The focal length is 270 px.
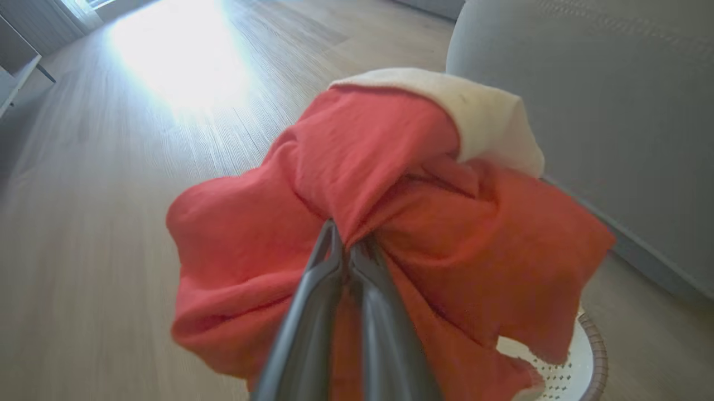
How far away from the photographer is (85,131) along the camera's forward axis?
3.625ft

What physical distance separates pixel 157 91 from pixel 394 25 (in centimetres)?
104.0

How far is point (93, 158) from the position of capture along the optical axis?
956mm

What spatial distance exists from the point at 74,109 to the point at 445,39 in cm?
172.6

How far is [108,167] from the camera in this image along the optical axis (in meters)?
0.895

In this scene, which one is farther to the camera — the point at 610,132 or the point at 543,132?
the point at 543,132

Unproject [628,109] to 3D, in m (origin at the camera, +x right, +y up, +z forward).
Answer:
(0.292, 0.087, 0.276)

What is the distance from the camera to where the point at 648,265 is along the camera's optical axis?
0.346 meters

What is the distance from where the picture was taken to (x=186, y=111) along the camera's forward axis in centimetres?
100.3

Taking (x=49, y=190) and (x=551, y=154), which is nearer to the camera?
(x=551, y=154)

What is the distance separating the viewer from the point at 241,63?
3.731 feet

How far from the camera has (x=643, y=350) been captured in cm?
35.5

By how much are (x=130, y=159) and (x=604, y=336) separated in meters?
1.278

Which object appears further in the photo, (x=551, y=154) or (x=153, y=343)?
(x=153, y=343)

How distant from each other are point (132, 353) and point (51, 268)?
1.406ft

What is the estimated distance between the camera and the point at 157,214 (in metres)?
0.713

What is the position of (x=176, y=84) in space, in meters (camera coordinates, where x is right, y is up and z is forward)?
(-0.775, 0.466, 1.164)
